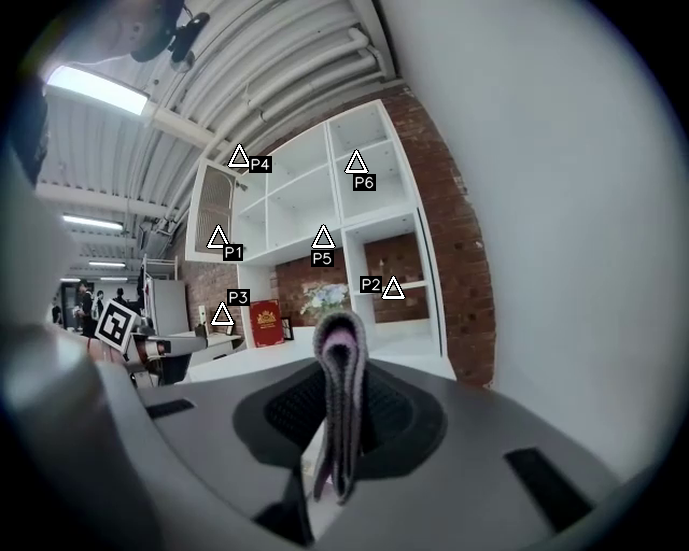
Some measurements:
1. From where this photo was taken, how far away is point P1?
approximately 763 millimetres
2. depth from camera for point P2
approximately 556 millimetres
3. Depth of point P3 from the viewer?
approximately 1452 millimetres
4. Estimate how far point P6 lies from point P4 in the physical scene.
approximately 1520 millimetres
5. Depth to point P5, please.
approximately 661 millimetres
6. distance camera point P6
approximately 645 millimetres
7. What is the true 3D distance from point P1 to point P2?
approximately 958 millimetres
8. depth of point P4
approximately 1274 millimetres
